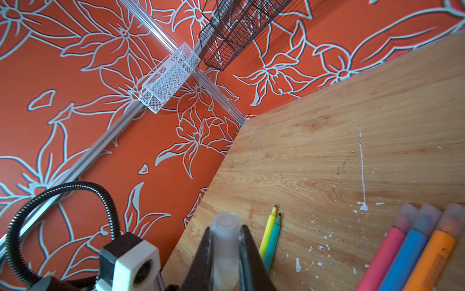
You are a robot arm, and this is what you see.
Lengthwise, the translucent pen cap at (407, 215) comes in at around 33 millimeters.
Looking at the yellow pen at (272, 219) and the translucent pen cap at (407, 215), the one further back is the yellow pen.
